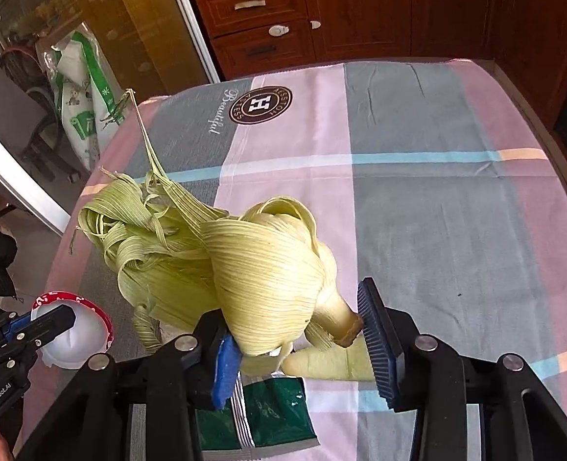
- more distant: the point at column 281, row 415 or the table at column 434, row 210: The table at column 434, row 210.
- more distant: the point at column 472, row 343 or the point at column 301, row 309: The point at column 472, row 343.
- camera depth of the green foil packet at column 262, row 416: 0.173 m.
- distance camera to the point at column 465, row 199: 0.227 m.
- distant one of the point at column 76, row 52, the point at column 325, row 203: The point at column 76, row 52.
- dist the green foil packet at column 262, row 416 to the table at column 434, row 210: 0.207 m.
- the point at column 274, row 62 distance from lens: 1.127 m.
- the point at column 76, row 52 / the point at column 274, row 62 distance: 0.799 m.
